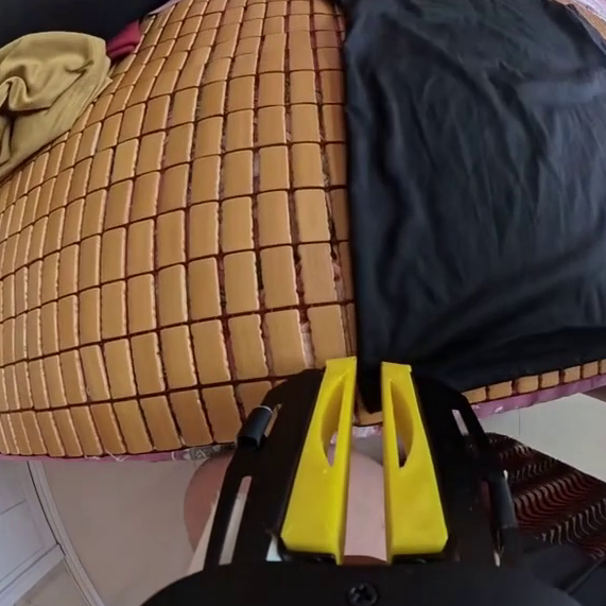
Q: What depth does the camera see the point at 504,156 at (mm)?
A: approximately 184 millimetres
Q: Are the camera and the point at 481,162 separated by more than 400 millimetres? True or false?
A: false
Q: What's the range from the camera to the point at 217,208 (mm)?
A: approximately 187 millimetres
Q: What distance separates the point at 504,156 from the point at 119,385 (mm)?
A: approximately 317 millimetres
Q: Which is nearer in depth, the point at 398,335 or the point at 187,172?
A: the point at 398,335
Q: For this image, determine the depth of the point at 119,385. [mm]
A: approximately 174 millimetres
